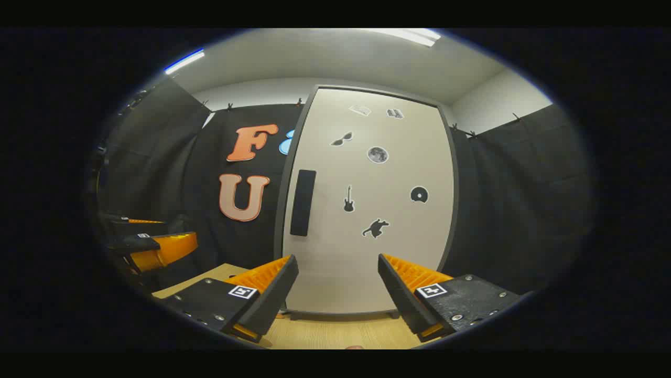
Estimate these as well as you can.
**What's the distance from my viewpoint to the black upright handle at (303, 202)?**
29.8 centimetres

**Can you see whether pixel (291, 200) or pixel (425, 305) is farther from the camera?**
pixel (291, 200)

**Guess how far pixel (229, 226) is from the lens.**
86.9 centimetres

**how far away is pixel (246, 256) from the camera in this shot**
84.1 centimetres

